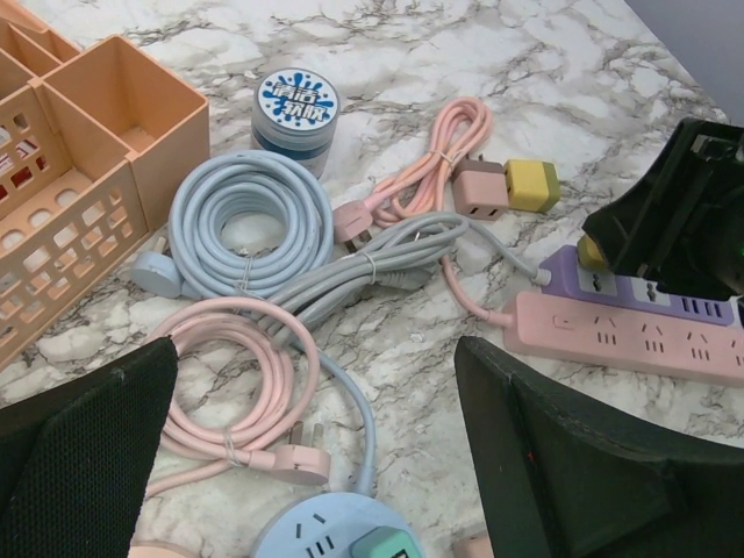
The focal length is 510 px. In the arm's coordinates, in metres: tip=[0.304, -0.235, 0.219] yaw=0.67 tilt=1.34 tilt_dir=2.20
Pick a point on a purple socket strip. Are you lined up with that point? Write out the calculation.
Purple socket strip: pixel (580, 284)
Where the gripper would land if lowered straight down: (268, 445)
Error right in the image ≈ 0.239 m
Error up in the image ≈ 0.128 m
Image right, in the arm's axes = (cos(yaw), sin(yaw)) = (cos(0.67), sin(0.67)) = (0.784, 0.621)
Image up, in the arm's axes = (-sin(yaw), cos(yaw)) = (-0.621, 0.784)
Move = error right × image right + error up × image up = 0.239 × (0.784, 0.621) + 0.128 × (-0.621, 0.784) = (0.108, 0.249) m
Target = tip + move = (0.304, -0.235) + (0.108, 0.249) = (0.412, 0.014) m
Distance to move = √(0.108² + 0.249²) = 0.271 m
Lined up (within 0.02 m)? 0.271 ≥ 0.02, so no
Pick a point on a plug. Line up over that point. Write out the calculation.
Plug: pixel (481, 200)
Where the gripper would land if lowered straight down: (268, 445)
Error right in the image ≈ 0.166 m
Error up in the image ≈ 0.201 m
Image right, in the arm's axes = (cos(yaw), sin(yaw)) = (cos(0.67), sin(0.67)) = (0.784, 0.621)
Image up, in the arm's axes = (-sin(yaw), cos(yaw)) = (-0.621, 0.784)
Move = error right × image right + error up × image up = 0.166 × (0.784, 0.621) + 0.201 × (-0.621, 0.784) = (0.005, 0.261) m
Target = tip + move = (0.304, -0.235) + (0.005, 0.261) = (0.309, 0.026) m
Distance to move = √(0.005² + 0.261²) = 0.261 m
Already lined up (within 0.02 m)? 0.261 ≥ 0.02, so no
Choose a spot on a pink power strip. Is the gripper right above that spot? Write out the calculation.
Pink power strip: pixel (566, 330)
Where the gripper would land if lowered straight down: (268, 445)
Error right in the image ≈ 0.220 m
Error up in the image ≈ 0.088 m
Image right, in the arm's axes = (cos(yaw), sin(yaw)) = (cos(0.67), sin(0.67)) = (0.784, 0.621)
Image up, in the arm's axes = (-sin(yaw), cos(yaw)) = (-0.621, 0.784)
Move = error right × image right + error up × image up = 0.220 × (0.784, 0.621) + 0.088 × (-0.621, 0.784) = (0.118, 0.206) m
Target = tip + move = (0.304, -0.235) + (0.118, 0.206) = (0.422, -0.029) m
Distance to move = √(0.118² + 0.206²) = 0.237 m
Lined up (within 0.02 m)? 0.237 ≥ 0.02, so no
